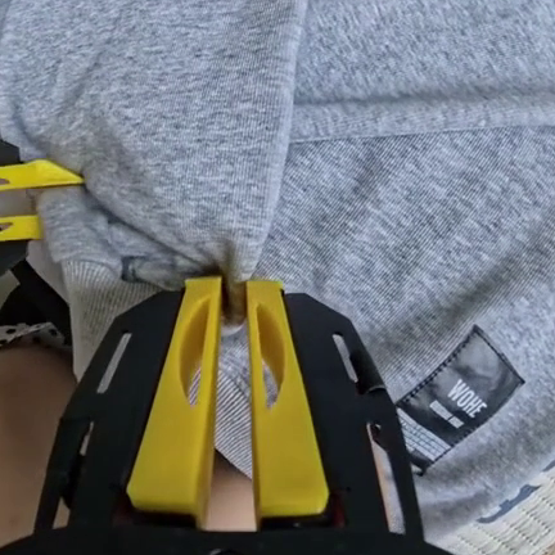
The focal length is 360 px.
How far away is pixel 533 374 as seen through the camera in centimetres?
25.5

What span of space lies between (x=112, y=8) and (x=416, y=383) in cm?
40.3

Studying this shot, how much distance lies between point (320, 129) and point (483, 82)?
12.6cm

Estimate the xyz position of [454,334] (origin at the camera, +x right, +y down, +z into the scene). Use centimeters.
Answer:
(12.9, 3.9, 24.8)

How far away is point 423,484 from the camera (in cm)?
27.6

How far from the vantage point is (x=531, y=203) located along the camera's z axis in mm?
228

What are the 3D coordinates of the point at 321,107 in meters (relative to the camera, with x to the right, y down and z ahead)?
(0.035, -0.123, 0.250)

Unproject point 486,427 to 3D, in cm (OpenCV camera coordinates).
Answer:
(17.9, 12.1, 26.6)

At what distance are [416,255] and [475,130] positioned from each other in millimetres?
101

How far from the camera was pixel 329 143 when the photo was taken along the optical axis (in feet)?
0.847

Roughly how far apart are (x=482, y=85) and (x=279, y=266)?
20.3cm

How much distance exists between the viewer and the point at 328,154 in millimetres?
259

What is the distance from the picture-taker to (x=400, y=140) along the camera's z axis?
0.805ft

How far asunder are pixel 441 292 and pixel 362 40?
0.628 feet

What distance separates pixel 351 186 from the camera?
0.844 ft

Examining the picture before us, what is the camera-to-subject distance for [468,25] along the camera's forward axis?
216mm

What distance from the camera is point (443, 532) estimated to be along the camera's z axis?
265 mm

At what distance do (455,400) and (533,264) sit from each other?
0.115 metres
